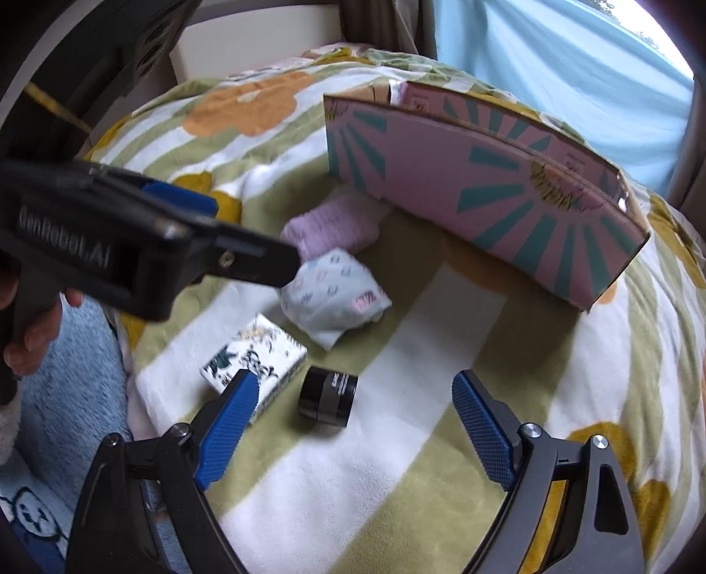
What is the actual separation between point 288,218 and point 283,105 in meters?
0.321

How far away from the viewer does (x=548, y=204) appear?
0.496ft

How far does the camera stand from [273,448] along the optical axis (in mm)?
145

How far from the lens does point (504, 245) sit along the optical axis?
19.7cm

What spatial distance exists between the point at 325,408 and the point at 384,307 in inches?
3.24

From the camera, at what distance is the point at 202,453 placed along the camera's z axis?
0.061m

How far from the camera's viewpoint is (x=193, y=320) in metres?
0.203

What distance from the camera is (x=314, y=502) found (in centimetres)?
12.2

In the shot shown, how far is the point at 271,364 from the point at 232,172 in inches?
11.34

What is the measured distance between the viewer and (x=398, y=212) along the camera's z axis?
25.4 centimetres

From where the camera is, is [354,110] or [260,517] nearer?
[260,517]

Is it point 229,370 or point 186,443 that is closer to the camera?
point 186,443

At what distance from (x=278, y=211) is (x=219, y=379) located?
18.2cm

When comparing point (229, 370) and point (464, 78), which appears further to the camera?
point (464, 78)

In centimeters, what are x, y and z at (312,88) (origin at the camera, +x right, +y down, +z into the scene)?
(-8.6, -41.6, 41.5)

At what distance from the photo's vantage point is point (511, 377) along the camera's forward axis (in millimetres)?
167

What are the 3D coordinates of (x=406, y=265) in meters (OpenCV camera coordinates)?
(0.042, -0.028, 0.225)
